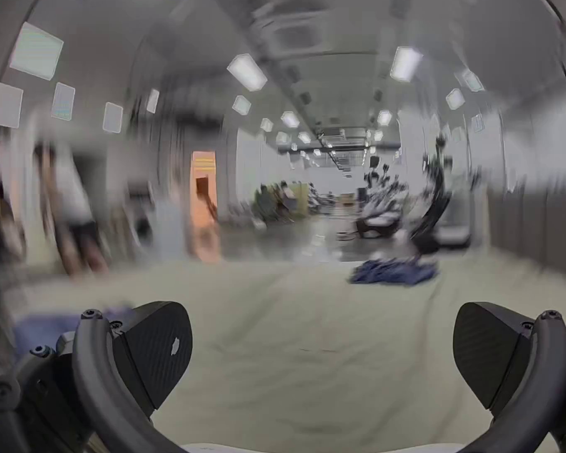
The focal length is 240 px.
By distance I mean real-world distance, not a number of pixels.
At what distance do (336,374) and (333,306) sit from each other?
35.3 cm

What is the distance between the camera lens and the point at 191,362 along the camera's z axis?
0.559m

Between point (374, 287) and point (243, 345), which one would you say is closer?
point (243, 345)

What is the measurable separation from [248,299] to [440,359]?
816 millimetres

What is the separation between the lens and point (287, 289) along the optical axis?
106.8 cm

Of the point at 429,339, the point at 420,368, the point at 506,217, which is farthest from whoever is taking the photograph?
the point at 506,217

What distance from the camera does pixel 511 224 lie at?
765 mm

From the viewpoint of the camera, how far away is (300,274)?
1274 millimetres

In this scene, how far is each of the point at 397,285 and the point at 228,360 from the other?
1.996 ft

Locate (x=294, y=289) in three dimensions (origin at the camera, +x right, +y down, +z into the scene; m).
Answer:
(0.044, 0.283, 1.045)

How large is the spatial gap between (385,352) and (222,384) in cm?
36.2

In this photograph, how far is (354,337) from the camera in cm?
54.4

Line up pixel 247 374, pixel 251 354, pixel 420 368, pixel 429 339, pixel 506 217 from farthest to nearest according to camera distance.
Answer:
1. pixel 506 217
2. pixel 251 354
3. pixel 247 374
4. pixel 429 339
5. pixel 420 368

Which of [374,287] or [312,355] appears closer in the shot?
[312,355]

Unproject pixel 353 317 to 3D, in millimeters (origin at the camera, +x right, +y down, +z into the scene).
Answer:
(197, 274, 647)

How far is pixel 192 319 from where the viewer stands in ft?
2.882

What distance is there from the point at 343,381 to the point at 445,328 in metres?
0.264

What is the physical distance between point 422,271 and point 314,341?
0.499 m

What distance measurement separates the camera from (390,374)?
0.365 m

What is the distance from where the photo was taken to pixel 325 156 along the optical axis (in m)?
4.972

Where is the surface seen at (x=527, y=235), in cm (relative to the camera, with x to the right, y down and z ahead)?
(103.9, 8.8, 64.5)

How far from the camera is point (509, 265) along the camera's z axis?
21.65 inches

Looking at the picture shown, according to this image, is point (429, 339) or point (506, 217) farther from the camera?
point (506, 217)
